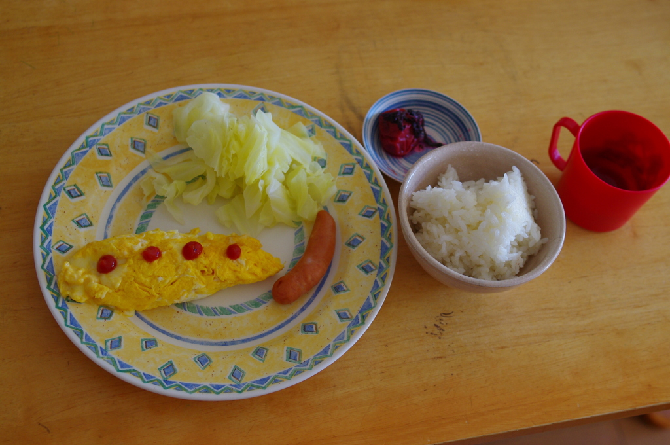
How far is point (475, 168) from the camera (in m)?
0.615
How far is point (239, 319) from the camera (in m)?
0.630
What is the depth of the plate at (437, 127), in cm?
70.3
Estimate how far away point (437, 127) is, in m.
0.692
